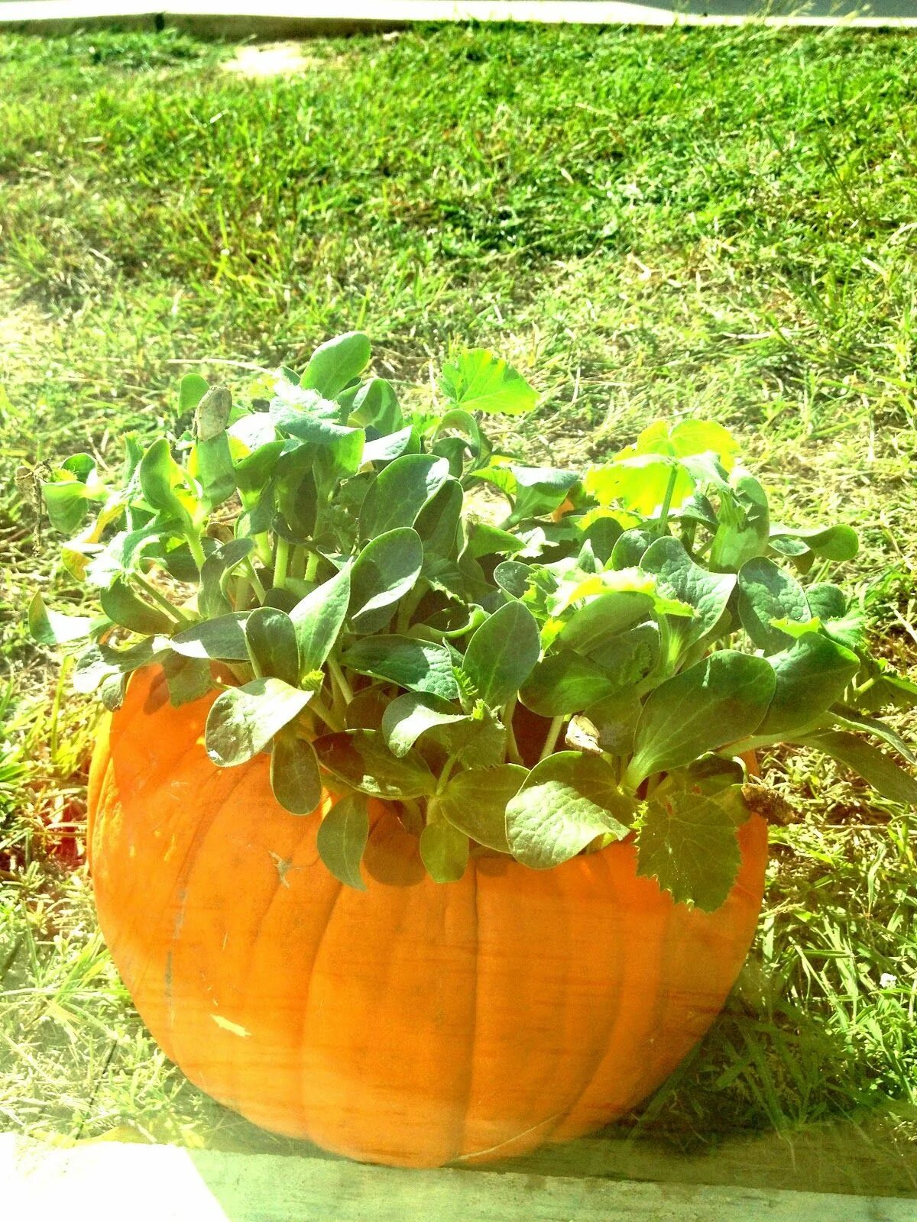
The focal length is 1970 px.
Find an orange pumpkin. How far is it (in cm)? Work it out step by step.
Position in the image: (388, 963)
Edges: (95, 875), (691, 1046)
Size in the image = sqrt((691 - 95)^2 + (1046 - 875)^2) = 620 px
Real size ≈ 30.2 cm
Depth = focal length * real size / size in the image = 1970 * 30.2 / 620 = 96.0 cm
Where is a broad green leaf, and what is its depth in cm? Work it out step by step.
Position in the image: (701, 712)
Edges: (625, 776), (769, 663)
Size in the image = sqrt((769 - 625)^2 + (776 - 663)^2) = 183 px
Real size ≈ 8.3 cm
Depth = focal length * real size / size in the image = 1970 * 8.3 / 183 = 89.3 cm
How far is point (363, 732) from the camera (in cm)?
92.8
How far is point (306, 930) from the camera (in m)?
0.949
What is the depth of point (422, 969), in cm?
93.9
